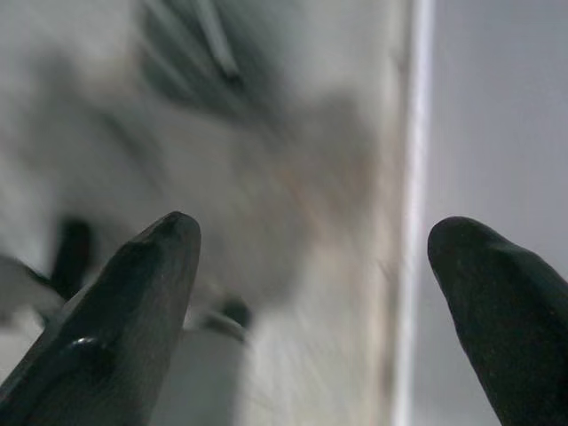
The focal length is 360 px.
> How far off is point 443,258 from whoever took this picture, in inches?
Close to 3.7 inches.
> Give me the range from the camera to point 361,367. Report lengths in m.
Approximately 0.614 meters.
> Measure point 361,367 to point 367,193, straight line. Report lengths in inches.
approx 11.9 inches
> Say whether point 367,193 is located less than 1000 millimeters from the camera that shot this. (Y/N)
Y
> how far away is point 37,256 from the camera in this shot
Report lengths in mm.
Roughly 606 millimeters.
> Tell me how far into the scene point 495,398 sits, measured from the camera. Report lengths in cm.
Maybe 7.3 centimeters.
